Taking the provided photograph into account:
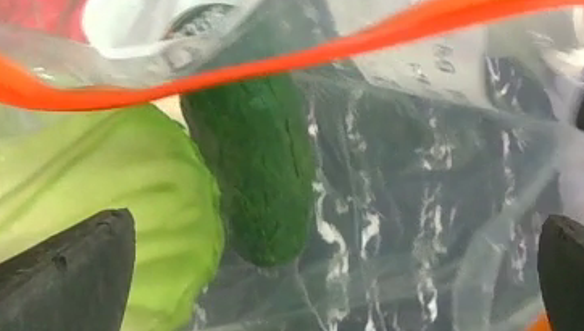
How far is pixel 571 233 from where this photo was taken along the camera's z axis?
12.8cm

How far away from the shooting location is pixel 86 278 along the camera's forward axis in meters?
0.127

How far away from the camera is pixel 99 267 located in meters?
0.133

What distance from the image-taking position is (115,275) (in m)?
0.142

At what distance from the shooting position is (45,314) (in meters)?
0.110

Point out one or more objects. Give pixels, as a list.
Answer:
- orange-red zipper (205, 83)
- dark cucumber (257, 167)
- green cabbage (50, 204)
